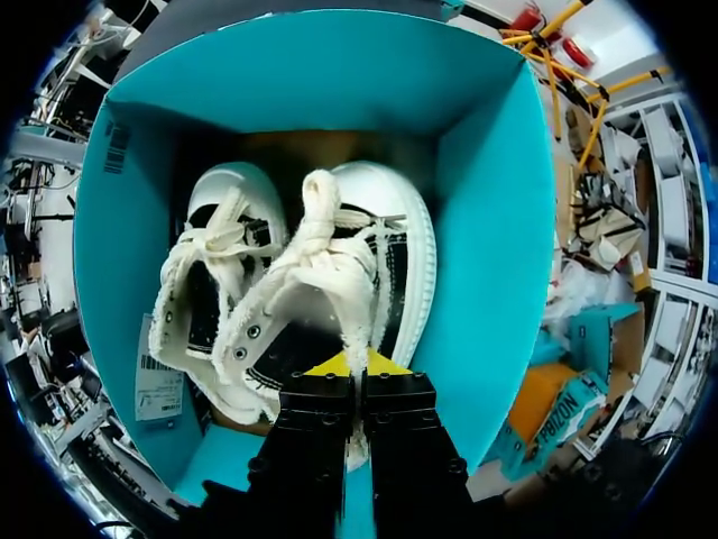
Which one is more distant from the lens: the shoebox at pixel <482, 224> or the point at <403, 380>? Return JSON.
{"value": "shoebox at pixel <482, 224>"}
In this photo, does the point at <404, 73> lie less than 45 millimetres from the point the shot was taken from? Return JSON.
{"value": false}
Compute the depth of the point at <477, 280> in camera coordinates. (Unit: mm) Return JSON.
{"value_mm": 135}
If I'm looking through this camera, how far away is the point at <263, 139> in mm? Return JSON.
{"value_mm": 204}
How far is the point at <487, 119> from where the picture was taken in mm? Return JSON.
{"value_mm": 117}
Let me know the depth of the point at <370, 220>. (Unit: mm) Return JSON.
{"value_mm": 134}
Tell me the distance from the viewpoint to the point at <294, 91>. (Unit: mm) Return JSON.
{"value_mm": 135}
